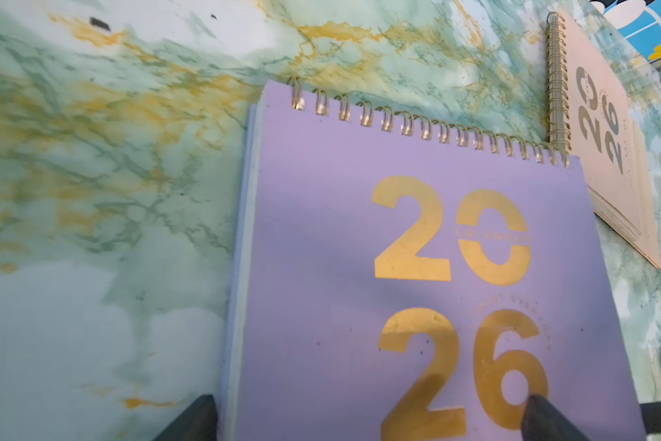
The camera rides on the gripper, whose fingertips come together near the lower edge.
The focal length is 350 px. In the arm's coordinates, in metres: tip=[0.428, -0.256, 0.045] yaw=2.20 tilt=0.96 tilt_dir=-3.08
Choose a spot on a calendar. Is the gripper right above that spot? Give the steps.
Calendar: pixel (387, 302)
Going straight down, the gripper lands at: (344, 407)
Offset right in the picture: about 0.015 m
Offset up in the picture: about 0.029 m
Picture right, in the arm's axes = (cos(yaw), sin(yaw)) = (cos(2.20), sin(2.20)) = (-0.589, 0.808)
Picture up, in the arm's axes = (-sin(yaw), cos(yaw)) = (-0.808, -0.589)
Move = offset right * picture right + offset up * picture up = 0.015 * (-0.589, 0.808) + 0.029 * (-0.808, -0.589) = (-0.032, -0.005) m
Target = tip + move = (0.428, -0.256) + (-0.032, -0.005) = (0.396, -0.261) m
Distance to move = sqrt((-0.032)^2 + (-0.005)^2) = 0.032 m
Lined up (within 0.02 m)? 0.032 >= 0.02, so no
